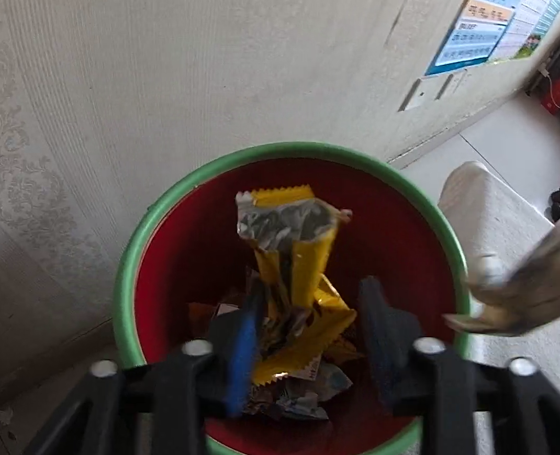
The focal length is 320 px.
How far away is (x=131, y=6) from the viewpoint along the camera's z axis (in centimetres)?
16.9

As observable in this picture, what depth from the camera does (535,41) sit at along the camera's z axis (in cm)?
91.0

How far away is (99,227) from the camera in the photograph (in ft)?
1.09

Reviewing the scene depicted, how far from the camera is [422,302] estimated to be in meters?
0.25

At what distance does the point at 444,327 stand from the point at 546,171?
157.6 centimetres

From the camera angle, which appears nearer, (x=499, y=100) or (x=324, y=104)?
(x=324, y=104)

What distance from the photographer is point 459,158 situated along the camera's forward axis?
105.2cm

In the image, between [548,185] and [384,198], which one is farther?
[548,185]

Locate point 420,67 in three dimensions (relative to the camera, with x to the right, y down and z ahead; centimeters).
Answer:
(25.8, -30.0, 50.8)

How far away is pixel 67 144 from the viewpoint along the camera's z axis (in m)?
0.23

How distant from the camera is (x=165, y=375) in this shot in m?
0.07

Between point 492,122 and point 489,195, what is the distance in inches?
52.38

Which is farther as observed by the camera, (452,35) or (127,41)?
(452,35)

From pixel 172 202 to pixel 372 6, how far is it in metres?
0.32

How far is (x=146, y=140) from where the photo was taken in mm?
287

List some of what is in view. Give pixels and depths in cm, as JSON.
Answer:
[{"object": "torn yellow snack wrapper", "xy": [302, 275], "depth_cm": 9.9}, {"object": "bin", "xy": [130, 275], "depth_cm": 18.1}]

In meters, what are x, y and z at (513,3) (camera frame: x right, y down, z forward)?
(0.566, -0.556, 0.493)

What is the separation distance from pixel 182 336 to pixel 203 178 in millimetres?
164
